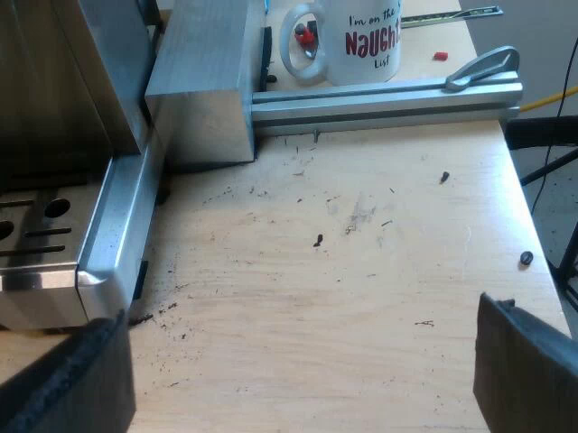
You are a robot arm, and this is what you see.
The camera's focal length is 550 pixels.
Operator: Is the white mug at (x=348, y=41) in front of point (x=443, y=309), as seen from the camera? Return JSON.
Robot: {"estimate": false}
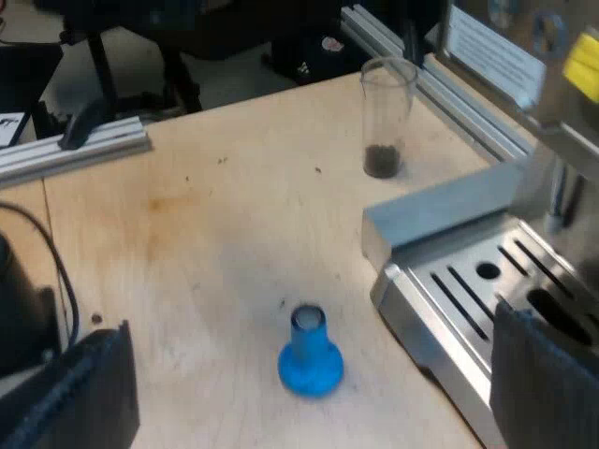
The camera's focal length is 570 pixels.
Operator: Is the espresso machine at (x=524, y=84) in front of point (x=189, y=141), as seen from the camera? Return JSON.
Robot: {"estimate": true}
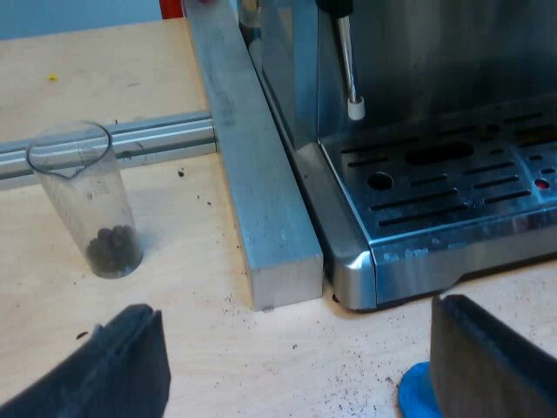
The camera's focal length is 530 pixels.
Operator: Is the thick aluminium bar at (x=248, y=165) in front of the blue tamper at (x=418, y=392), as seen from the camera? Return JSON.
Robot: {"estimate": false}
